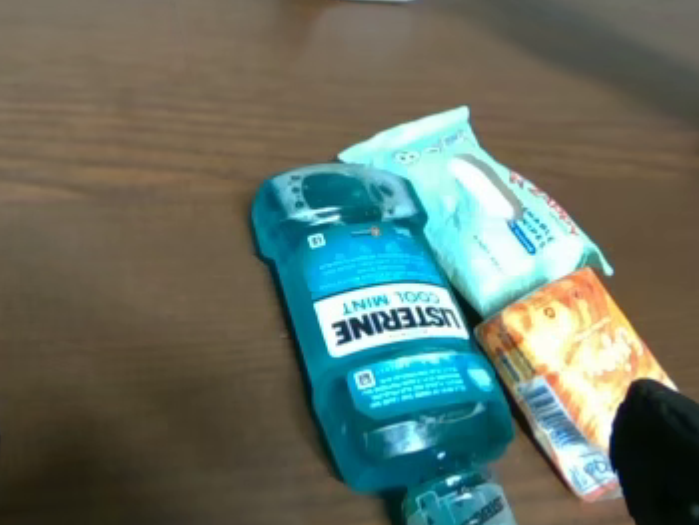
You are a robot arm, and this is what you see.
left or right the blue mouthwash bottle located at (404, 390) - right
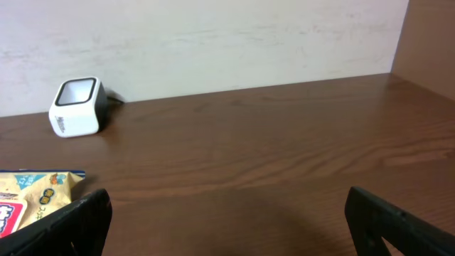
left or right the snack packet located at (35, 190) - left
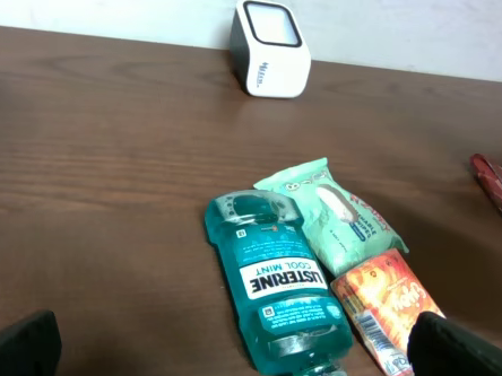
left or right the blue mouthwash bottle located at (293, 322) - right
